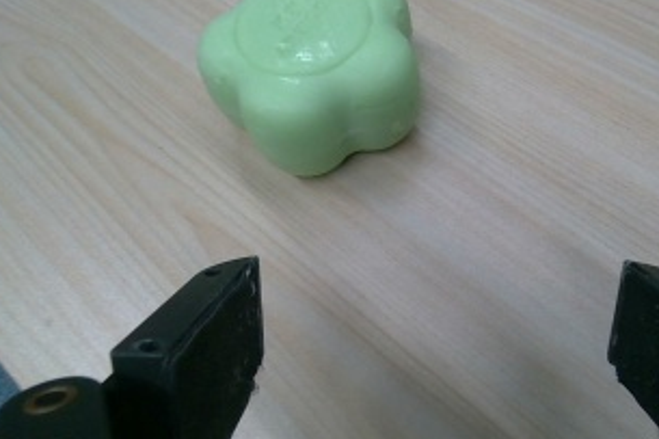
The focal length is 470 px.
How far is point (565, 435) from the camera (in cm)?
12.0
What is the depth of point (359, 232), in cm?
14.4
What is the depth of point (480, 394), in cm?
12.5
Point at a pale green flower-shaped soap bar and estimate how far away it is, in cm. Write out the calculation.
Pixel: (305, 57)
Edge pixels: (206, 82), (418, 82)
Span in pixels = 418 - 206 = 212 px
Actual span ≈ 6.0 cm
Depth = focal length × actual span / span in pixels = 470 × 6.0 / 212 = 13.3 cm
